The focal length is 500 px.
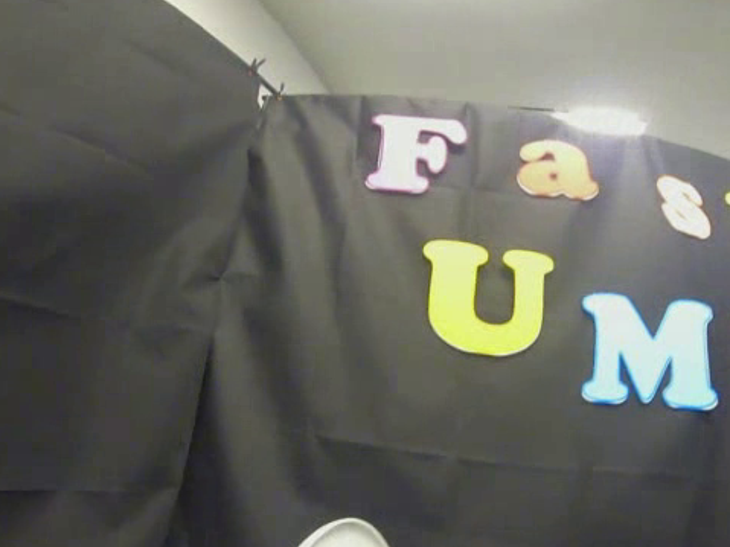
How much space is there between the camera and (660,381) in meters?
1.066

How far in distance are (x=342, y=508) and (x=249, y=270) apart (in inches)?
27.23

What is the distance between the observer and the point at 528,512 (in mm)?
939

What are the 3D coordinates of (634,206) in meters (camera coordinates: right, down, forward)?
(0.808, -0.284, 1.355)

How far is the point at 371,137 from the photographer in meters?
1.542

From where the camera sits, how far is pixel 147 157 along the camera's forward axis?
1.025m

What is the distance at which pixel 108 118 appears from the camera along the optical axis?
3.033 feet

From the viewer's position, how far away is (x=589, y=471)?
973 millimetres

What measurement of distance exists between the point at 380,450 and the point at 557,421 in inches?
16.57

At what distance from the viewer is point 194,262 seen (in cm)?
111.9

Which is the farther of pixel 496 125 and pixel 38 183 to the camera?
pixel 496 125

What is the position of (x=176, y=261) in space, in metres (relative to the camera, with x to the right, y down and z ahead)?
(-0.412, -0.045, 1.057)

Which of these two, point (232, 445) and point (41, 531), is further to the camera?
point (232, 445)

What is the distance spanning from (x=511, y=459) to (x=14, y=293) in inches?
41.72

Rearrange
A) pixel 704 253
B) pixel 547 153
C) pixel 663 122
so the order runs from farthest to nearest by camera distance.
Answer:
pixel 663 122 → pixel 547 153 → pixel 704 253

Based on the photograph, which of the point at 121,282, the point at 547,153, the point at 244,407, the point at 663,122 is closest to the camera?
the point at 121,282

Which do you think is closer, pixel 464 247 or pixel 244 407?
pixel 244 407

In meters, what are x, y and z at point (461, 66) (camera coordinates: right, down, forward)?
(0.713, -1.737, 3.259)

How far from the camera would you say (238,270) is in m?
1.229

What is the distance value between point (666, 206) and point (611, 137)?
1.120ft

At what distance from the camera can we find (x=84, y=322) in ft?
2.600

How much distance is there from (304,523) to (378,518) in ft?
0.548

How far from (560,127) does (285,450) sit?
4.717 feet
